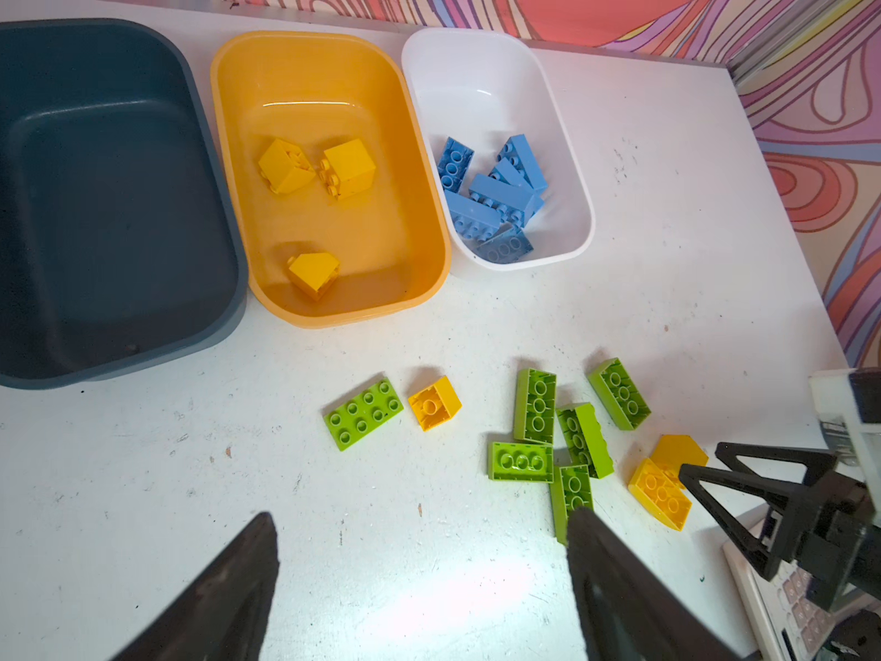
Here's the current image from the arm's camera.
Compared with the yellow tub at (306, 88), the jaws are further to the right in the image.
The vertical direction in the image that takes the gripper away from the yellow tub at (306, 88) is down.
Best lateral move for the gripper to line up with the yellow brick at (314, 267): left.
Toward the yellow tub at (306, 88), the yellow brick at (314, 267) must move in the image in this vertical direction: up.
